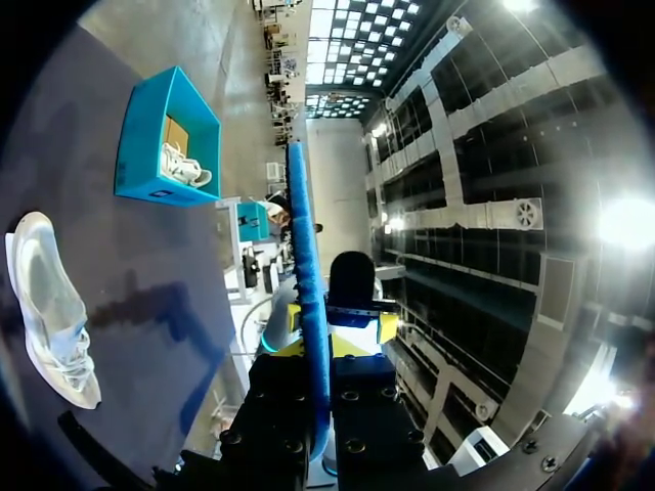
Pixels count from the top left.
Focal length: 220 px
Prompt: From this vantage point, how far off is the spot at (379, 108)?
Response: 7.95 m

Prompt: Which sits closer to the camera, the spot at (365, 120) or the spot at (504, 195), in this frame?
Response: The spot at (504, 195)

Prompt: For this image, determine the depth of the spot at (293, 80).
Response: 6.39 m

